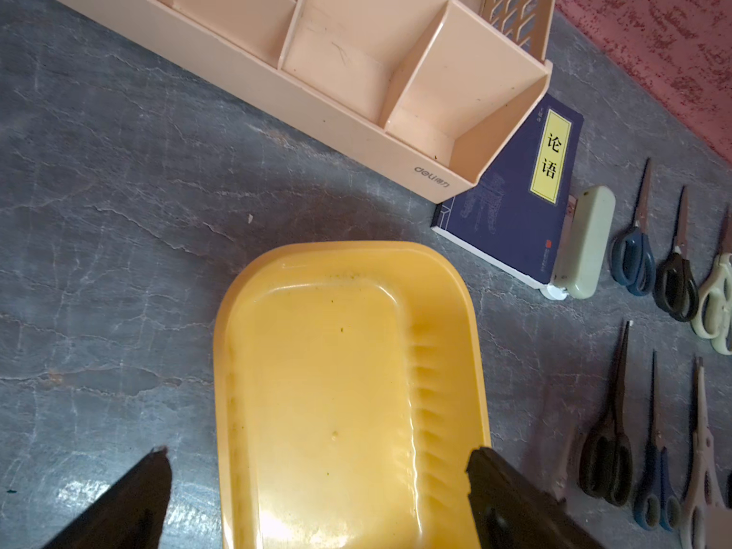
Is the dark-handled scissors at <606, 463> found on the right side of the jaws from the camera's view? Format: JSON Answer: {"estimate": true}
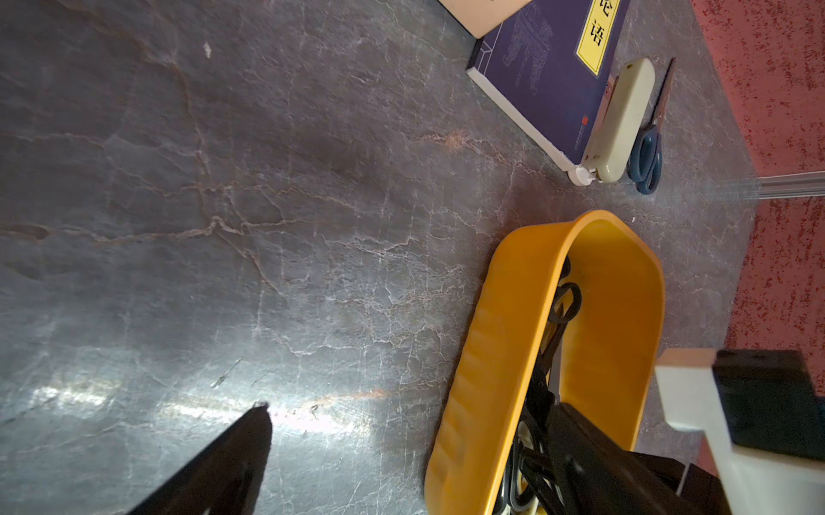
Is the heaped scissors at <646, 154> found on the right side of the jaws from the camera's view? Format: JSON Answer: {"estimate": true}
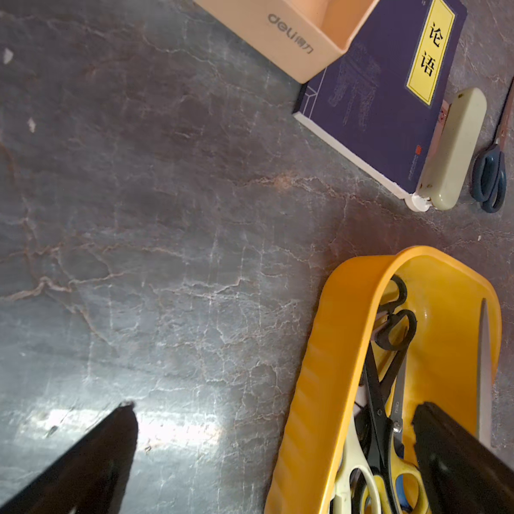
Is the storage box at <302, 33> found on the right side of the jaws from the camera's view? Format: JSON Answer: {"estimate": true}
